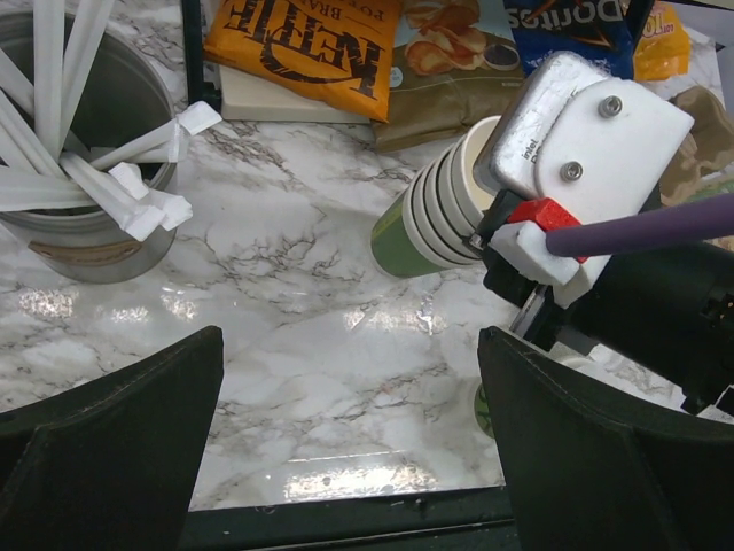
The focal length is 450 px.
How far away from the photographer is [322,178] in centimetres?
43.0

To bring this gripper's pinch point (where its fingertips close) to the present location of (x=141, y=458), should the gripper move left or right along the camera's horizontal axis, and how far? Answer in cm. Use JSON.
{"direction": "left", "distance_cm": 4.3}

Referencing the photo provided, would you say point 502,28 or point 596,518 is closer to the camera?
point 596,518

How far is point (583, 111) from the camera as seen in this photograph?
0.12 m

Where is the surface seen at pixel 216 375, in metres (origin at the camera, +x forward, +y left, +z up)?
(0.141, 0.048, -0.030)

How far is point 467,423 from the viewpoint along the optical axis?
44.2 centimetres

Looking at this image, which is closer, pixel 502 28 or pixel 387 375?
pixel 387 375

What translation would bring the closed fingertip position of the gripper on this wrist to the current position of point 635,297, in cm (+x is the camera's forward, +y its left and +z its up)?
(2.0, -10.7, 1.2)

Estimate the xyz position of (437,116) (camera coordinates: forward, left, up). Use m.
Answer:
(0.436, -0.066, 0.160)

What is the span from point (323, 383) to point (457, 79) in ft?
1.05

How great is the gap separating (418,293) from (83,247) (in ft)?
0.95

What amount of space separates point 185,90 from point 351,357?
0.916 feet

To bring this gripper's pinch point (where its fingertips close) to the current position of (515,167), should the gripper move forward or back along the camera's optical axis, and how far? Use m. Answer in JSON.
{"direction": "back", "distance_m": 0.025}

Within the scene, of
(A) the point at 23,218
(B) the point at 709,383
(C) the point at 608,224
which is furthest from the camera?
(A) the point at 23,218

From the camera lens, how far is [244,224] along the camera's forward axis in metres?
0.39

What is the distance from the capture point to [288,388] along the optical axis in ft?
1.25

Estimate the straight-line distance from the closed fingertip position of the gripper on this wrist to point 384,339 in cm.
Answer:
27.8

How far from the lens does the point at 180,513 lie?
0.12m

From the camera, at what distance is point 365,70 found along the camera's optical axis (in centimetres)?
39.7

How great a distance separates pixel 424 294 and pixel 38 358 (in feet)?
1.06

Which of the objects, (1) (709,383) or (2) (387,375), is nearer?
(1) (709,383)

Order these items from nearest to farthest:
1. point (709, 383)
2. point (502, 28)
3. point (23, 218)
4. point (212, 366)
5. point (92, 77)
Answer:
point (212, 366) < point (709, 383) < point (23, 218) < point (92, 77) < point (502, 28)

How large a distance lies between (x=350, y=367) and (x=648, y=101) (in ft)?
1.07

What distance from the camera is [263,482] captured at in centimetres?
35.8

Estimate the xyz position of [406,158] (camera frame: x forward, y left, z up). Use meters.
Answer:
(0.474, -0.038, 0.129)

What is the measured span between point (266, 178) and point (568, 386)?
0.36 m

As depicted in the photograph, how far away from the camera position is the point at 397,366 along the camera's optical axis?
0.42m
